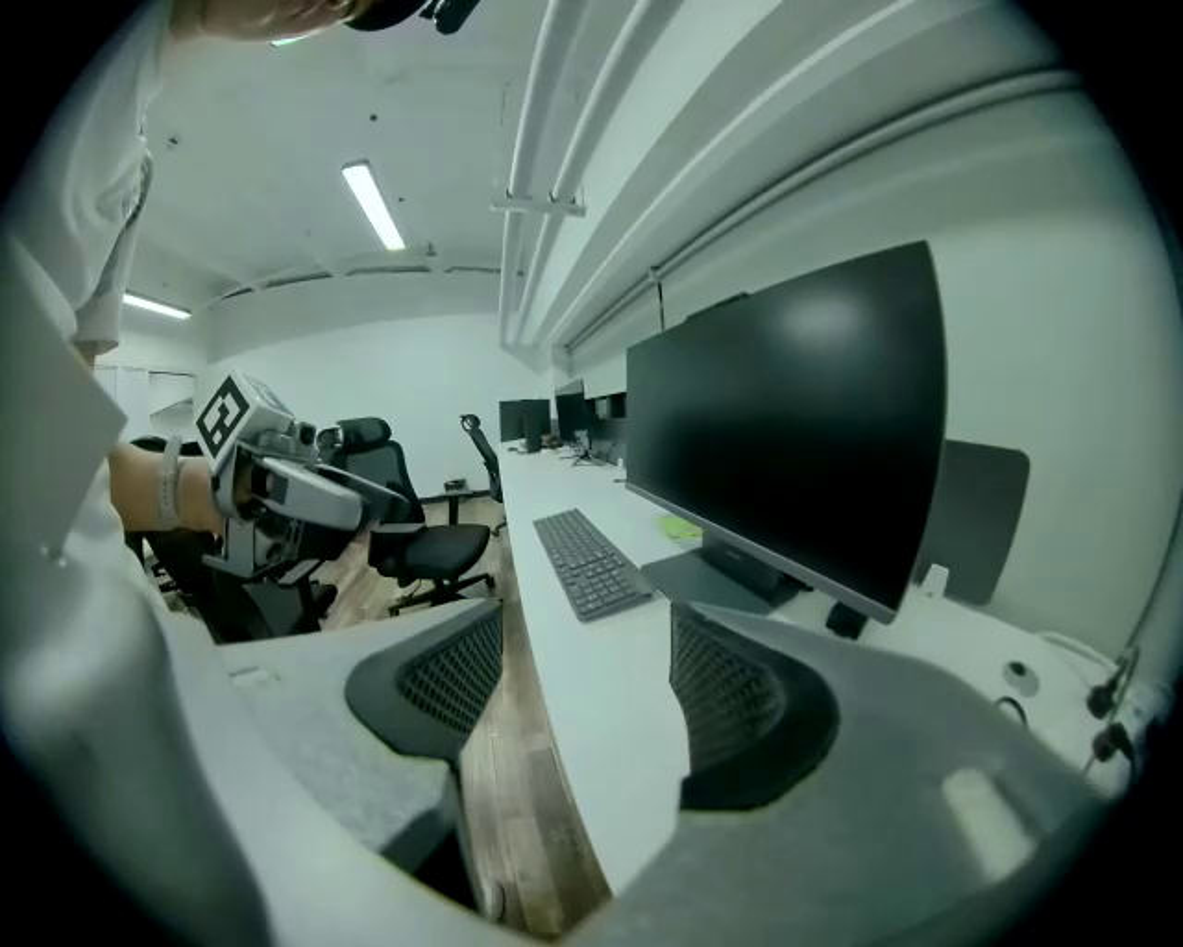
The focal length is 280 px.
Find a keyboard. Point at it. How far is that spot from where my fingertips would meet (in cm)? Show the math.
Where the fingertips would meet: pixel (567, 599), depth ~ 10.7 cm
Keyboard: pixel (592, 559), depth ~ 53.1 cm
Forward = object depth - fingertip depth = 53.1 - 10.7 = 42.4 cm
Right of the fingertips ~ 2.2 cm
Down from the fingertips ~ 12.5 cm
Distance = sqrt(forward**2 + right**2 + down**2) = sqrt(42.4**2 + 2.2**2 + 12.5**2) = 44.3 cm
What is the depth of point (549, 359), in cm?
301.5
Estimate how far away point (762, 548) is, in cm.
30.0
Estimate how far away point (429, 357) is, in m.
3.250
